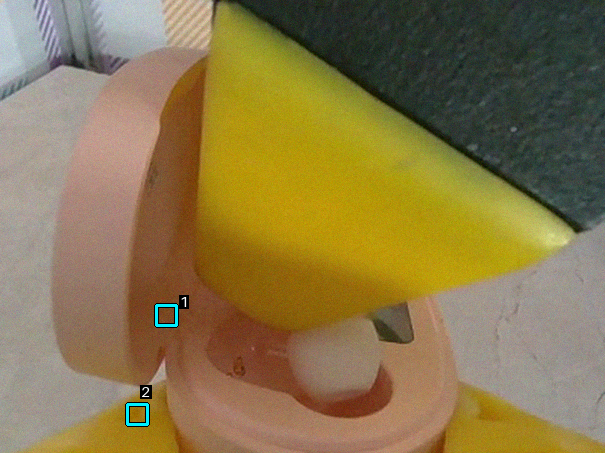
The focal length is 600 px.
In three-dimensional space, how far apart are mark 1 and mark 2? About 0.6 inches.
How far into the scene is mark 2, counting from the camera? About 3.1 inches.
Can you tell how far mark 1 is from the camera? About 2.9 inches.
